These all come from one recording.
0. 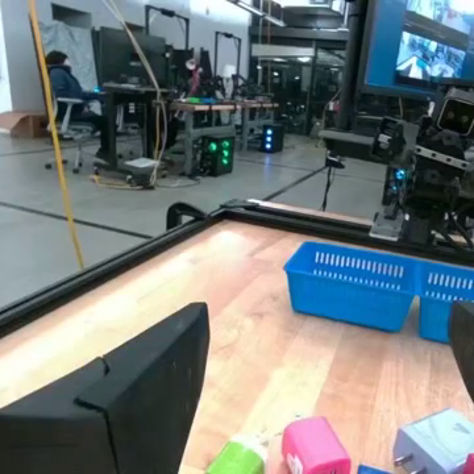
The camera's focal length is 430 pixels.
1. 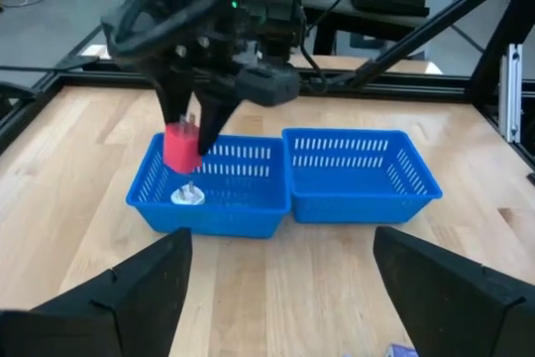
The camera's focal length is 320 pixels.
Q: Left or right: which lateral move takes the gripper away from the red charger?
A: right
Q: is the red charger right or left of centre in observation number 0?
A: right
